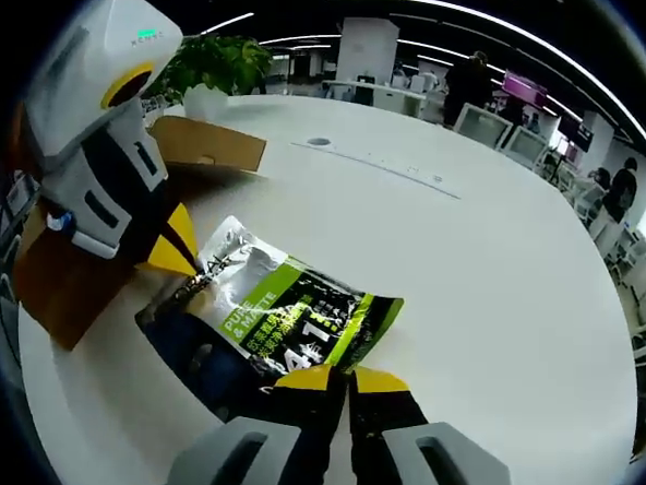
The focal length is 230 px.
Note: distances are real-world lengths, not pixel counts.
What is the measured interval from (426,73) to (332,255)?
600.6 centimetres

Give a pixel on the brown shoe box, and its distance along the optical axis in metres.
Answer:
[200,146], 0.167 metres

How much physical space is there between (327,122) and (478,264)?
47.6 centimetres

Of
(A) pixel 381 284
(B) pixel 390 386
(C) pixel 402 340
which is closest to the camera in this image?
(B) pixel 390 386

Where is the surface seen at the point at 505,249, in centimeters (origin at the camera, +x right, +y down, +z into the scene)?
(20.9, 0.4, 20.5)

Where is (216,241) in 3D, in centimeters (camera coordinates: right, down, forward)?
(-9.0, -0.2, 18.0)

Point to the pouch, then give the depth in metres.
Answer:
(290, 322), 0.133 metres

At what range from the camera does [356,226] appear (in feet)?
0.701

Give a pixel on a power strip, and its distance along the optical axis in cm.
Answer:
[391, 169], 32.1 cm

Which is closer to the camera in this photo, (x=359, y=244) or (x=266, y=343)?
(x=266, y=343)

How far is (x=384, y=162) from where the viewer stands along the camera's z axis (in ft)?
1.120

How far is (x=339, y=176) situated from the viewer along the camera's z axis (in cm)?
28.9

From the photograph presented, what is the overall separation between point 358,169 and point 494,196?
0.241m

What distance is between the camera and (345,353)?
12.1cm

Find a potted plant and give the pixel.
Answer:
[215, 69]

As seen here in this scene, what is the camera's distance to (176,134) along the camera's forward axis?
5.47 inches

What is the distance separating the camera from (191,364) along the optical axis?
109 mm

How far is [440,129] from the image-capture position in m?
0.666

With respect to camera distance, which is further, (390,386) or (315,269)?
(315,269)

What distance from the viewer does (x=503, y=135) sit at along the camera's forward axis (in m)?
1.274

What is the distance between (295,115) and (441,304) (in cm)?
60.9
